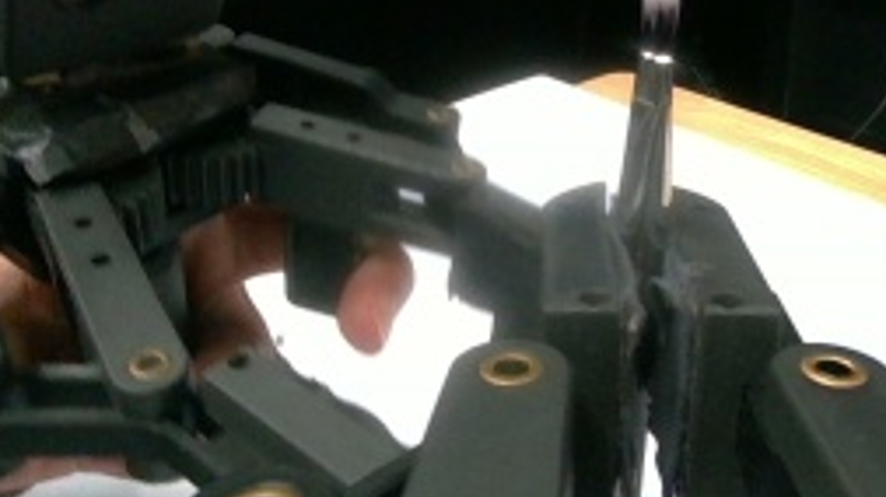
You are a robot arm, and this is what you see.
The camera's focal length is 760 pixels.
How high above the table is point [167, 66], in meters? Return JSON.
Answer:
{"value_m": 0.19}
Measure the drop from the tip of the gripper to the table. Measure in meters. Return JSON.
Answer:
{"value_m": 0.17}
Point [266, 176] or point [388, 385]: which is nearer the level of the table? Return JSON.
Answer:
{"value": "point [388, 385]"}
